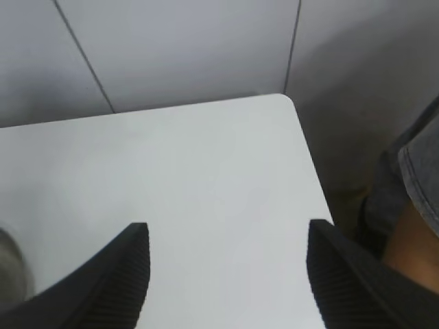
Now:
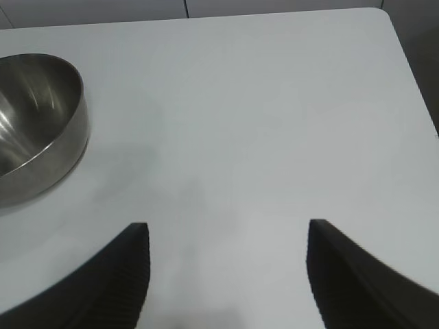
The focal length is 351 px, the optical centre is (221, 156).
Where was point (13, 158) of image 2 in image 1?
out of view
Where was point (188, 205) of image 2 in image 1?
out of view
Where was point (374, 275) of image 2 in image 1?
on the gripper
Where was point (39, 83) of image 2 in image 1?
out of view
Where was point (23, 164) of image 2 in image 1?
out of view
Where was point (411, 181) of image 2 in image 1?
[305, 300]
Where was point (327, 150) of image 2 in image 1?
[239, 275]
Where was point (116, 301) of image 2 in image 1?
on the gripper
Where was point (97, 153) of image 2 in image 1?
out of view
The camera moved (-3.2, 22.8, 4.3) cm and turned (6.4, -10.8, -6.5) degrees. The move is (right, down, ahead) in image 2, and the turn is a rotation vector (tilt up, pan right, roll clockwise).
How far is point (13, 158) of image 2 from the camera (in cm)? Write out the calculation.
Same point in image 1: out of view, so can't triangulate
Estimated depth ≈ 44.0 cm
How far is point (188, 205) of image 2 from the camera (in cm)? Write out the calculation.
Same point in image 1: out of view, so can't triangulate
Estimated depth ≈ 36.8 cm
